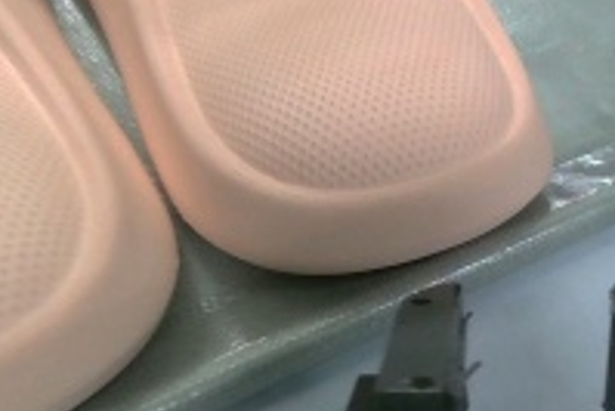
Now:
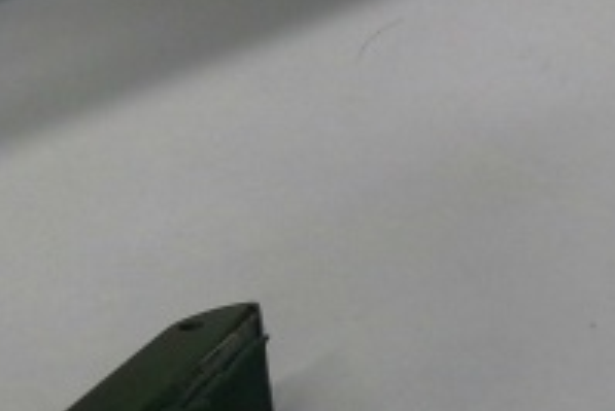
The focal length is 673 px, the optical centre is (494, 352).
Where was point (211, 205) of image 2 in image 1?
out of view
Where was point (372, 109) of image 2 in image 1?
out of view
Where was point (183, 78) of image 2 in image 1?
out of view
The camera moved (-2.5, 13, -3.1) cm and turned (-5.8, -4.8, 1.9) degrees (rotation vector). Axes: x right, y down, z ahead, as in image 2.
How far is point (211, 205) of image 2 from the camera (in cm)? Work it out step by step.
Same point in image 1: out of view, so can't triangulate
Depth by eye ≈ 12.3 cm
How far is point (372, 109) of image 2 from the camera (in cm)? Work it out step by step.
Same point in image 1: out of view, so can't triangulate
Depth by eye ≈ 13.4 cm
